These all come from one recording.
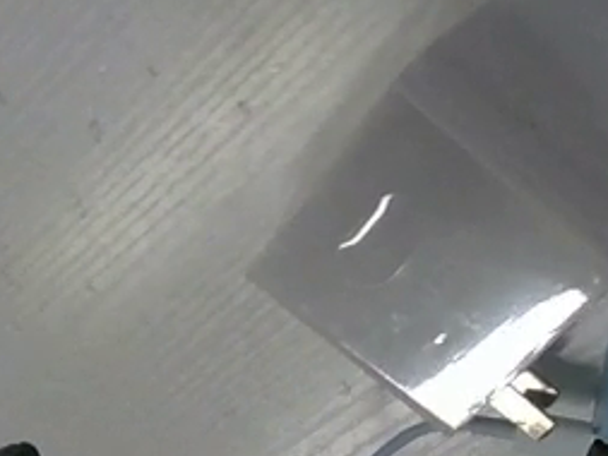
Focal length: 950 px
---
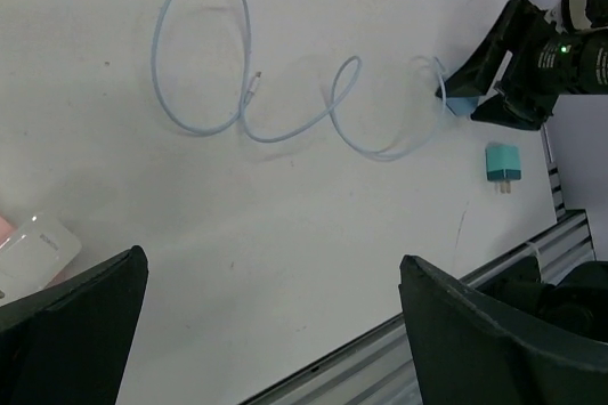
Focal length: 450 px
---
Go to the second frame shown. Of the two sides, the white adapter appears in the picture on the left.
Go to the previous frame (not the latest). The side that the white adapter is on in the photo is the right.
